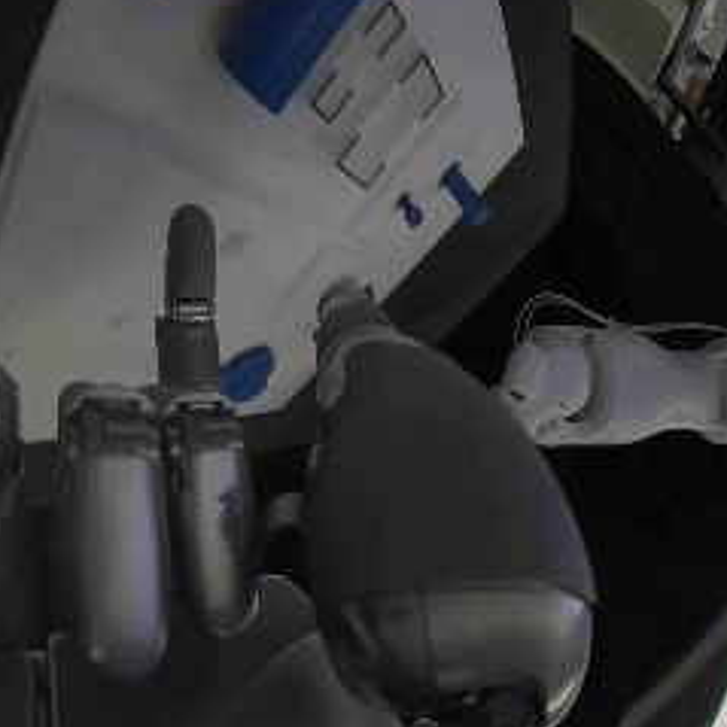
Prompt: depth of the point at (65, 290)
(Unit: inches)
Response: 6.0 in

Prompt: What distance is the point at (247, 223) from the camera at (inches)?
Response: 8.2 in

Prompt: Estimate how far from the lens the point at (302, 95) is. (Unit: inches)
Response: 7.0 in

Prompt: Quick one: the point at (16, 53) nearer the lens than the point at (117, 168)?
Response: yes

Prompt: Is the point at (44, 168) farther from the camera than the point at (384, 247), or is it the other way around?
Response: the point at (384, 247)

